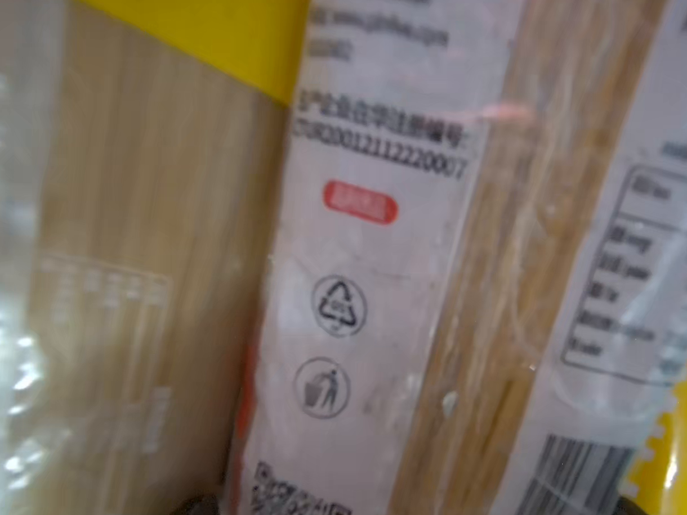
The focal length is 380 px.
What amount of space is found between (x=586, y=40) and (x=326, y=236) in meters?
0.05

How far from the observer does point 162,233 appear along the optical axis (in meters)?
0.07

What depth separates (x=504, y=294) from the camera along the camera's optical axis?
57mm

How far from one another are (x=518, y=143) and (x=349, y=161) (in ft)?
0.09

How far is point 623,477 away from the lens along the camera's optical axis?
0.06 metres

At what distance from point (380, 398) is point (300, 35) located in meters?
0.06

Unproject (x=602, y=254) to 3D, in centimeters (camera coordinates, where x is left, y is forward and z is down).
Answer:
(-3.9, 5.2, -0.1)

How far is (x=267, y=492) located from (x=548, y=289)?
0.221 ft

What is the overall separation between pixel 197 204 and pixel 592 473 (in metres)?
0.08

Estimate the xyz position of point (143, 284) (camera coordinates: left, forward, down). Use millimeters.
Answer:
(33, 71, 5)

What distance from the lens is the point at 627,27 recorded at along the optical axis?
4.8 centimetres

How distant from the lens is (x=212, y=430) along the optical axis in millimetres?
85

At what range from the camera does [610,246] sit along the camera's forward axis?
0.169 feet

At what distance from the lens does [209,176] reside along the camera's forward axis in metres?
0.07

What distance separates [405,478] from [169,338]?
0.05 meters

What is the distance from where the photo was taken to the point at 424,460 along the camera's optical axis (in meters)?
0.06

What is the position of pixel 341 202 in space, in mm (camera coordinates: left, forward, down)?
(0, 65, -8)

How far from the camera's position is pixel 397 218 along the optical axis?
62 millimetres
